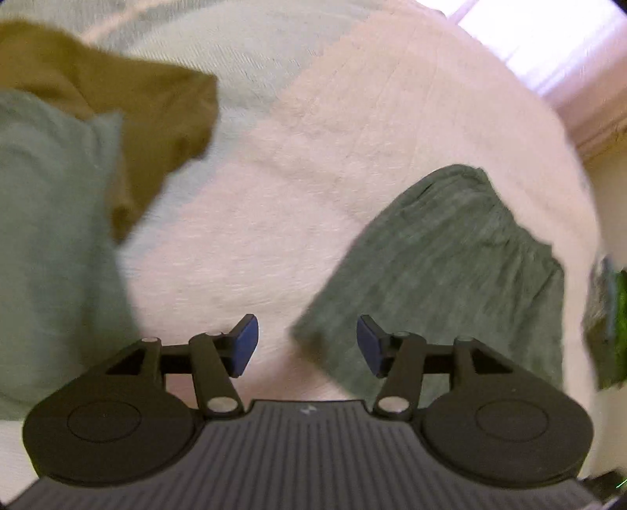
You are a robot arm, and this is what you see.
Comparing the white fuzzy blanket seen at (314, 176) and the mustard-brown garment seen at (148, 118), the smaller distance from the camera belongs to the mustard-brown garment.
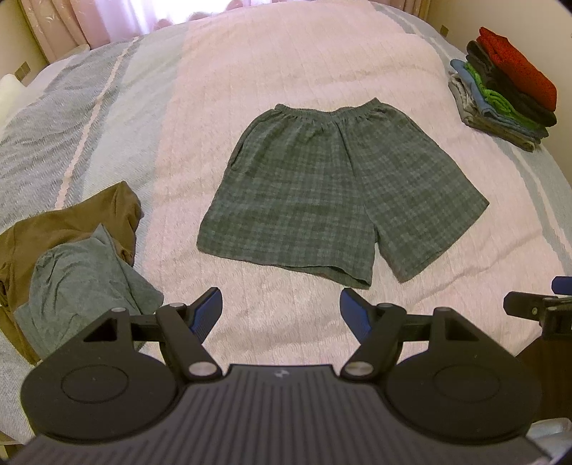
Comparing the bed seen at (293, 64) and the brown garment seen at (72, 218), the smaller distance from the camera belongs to the brown garment.
